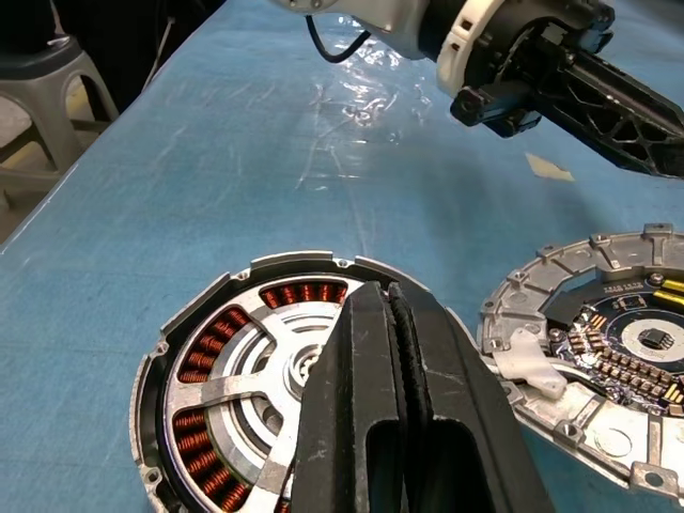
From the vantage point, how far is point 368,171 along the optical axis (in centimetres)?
25.5

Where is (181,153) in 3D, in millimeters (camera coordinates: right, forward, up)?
(-94, 257, 63)

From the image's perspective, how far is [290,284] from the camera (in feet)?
0.445

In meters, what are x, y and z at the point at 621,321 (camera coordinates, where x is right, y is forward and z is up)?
(0.084, 0.123, -0.019)

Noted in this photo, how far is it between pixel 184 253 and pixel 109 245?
3.6 cm

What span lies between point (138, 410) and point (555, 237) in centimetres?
21.0

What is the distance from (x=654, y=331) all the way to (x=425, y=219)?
0.124 m

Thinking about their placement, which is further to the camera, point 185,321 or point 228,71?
point 228,71

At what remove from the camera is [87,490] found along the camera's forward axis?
0.417 ft

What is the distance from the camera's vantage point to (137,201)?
22.3cm

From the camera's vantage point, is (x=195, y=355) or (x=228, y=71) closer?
(x=195, y=355)

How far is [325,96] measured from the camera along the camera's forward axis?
323 mm

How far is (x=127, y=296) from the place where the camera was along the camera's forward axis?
17.8 cm

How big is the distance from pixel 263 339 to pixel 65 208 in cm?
15.6

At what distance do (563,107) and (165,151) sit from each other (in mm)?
216

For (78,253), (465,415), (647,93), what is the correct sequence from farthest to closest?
(78,253)
(647,93)
(465,415)

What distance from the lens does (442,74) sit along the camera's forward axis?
0.633 ft

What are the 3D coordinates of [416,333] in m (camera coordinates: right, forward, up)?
(0.014, 0.074, -0.014)

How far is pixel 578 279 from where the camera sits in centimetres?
13.8

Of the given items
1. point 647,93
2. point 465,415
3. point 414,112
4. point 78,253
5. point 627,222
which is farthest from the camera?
point 414,112

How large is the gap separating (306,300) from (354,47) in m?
0.221

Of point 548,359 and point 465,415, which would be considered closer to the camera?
point 465,415

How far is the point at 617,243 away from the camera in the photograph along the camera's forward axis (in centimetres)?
14.1
